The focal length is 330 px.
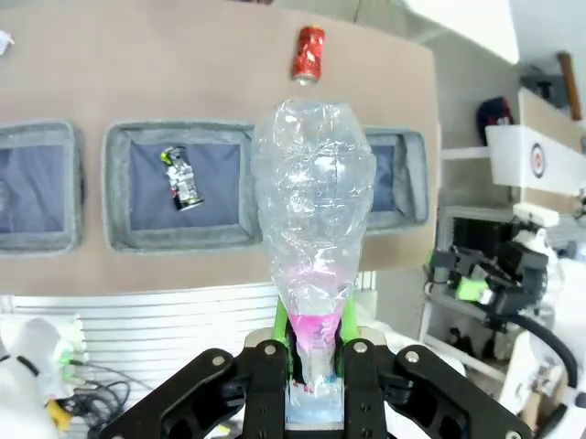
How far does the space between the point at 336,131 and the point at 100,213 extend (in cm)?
56.9

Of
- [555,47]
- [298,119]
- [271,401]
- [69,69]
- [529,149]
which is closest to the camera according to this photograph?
[271,401]

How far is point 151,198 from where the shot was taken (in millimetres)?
566

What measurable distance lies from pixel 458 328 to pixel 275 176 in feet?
8.27

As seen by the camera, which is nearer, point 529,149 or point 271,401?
point 271,401

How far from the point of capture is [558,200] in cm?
145.0

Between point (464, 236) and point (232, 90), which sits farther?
point (464, 236)

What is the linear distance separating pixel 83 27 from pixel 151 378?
0.82 metres

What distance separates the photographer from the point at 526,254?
1.200ft

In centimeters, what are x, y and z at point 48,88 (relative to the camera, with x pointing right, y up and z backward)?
(-47.0, 25.9, -46.2)

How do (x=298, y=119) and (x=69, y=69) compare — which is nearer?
(x=298, y=119)

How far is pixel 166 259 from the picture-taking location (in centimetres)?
59.5

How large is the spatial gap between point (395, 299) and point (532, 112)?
1.33 meters

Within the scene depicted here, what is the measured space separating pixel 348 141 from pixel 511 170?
157.5cm

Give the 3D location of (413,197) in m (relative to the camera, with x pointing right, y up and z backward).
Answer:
(0.261, 0.063, -0.711)

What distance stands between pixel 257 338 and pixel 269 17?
0.69 meters

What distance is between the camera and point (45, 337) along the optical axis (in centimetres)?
57.4

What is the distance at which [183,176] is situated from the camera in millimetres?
549

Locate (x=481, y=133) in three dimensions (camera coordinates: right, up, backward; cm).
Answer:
(138.1, 68.5, -216.5)

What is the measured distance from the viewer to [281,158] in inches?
4.27

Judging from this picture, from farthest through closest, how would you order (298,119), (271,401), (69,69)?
(69,69) → (298,119) → (271,401)

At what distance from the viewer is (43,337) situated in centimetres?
56.9

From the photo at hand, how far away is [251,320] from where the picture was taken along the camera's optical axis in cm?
82.6
